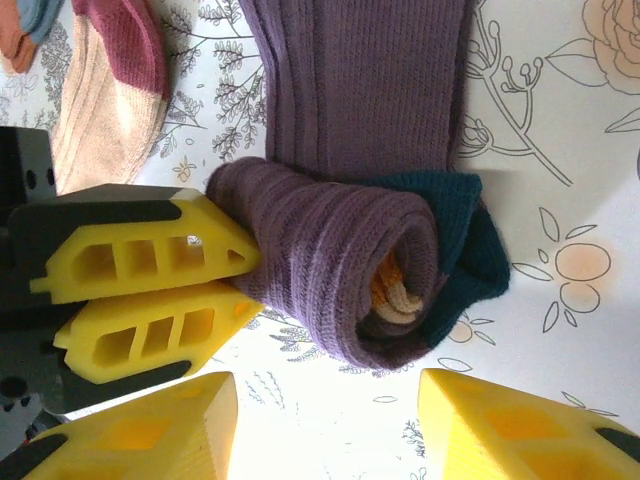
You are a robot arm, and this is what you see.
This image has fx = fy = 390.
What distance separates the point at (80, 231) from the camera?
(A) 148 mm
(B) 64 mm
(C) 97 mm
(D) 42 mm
(C)
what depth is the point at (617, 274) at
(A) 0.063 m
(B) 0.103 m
(B)
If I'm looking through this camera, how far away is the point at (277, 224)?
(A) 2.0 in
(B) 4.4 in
(B)
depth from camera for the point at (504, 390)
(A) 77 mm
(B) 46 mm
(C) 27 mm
(A)
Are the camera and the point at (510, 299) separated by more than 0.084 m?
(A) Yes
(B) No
(A)
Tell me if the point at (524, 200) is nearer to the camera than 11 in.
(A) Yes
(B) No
(A)
